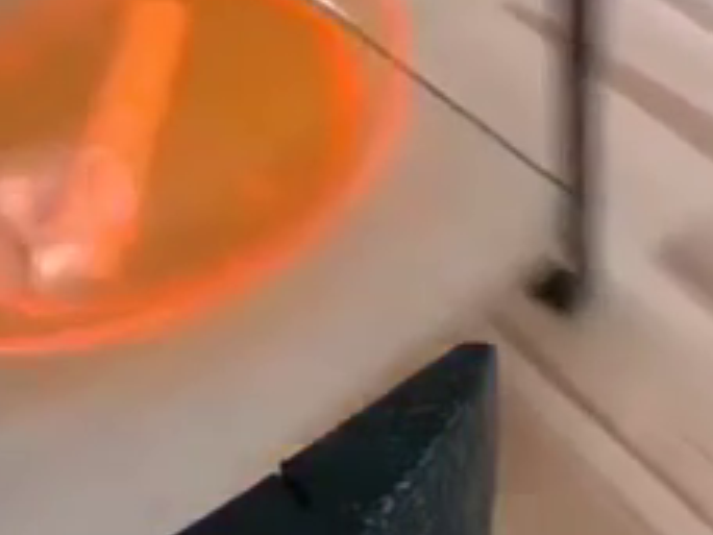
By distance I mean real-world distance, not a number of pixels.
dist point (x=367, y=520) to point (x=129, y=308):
19.2 cm
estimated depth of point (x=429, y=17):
36.9 cm
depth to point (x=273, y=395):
23.6 cm
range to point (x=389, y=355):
23.7 cm
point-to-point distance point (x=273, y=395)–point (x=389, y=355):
2.6 cm
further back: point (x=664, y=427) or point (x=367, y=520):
point (x=664, y=427)
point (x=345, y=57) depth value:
28.9 cm
